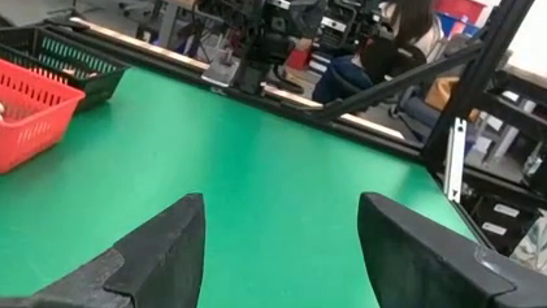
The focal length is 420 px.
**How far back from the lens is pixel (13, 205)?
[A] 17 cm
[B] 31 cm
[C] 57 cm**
B

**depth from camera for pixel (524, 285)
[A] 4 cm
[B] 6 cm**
B

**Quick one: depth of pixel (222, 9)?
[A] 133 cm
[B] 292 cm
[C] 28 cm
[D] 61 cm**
D

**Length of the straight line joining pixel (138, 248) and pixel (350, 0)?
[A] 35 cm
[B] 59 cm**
B

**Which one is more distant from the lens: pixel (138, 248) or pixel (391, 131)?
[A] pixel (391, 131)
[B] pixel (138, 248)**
A

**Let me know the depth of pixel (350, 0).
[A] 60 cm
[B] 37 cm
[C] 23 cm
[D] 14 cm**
A

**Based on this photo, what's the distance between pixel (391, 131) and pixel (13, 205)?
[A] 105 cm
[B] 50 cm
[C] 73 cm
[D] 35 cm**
C

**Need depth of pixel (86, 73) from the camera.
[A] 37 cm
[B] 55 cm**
B

